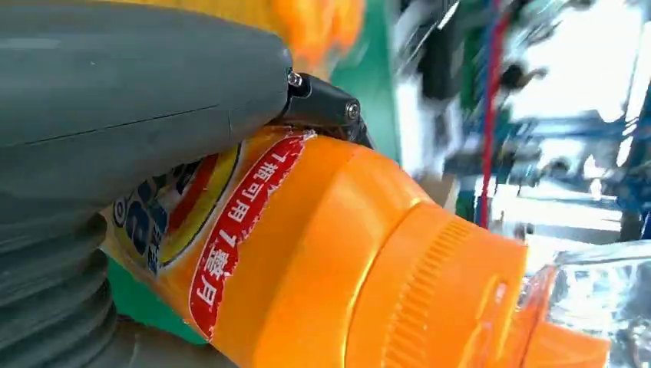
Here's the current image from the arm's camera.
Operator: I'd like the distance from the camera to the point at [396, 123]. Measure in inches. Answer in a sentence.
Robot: The point at [396, 123] lies at roughly 33.9 in from the camera.
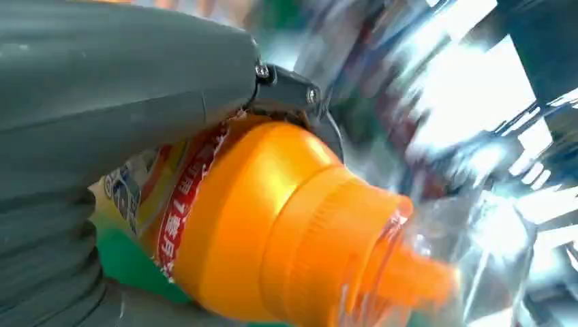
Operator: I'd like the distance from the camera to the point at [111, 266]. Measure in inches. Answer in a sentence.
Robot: The point at [111, 266] lies at roughly 11.9 in from the camera.
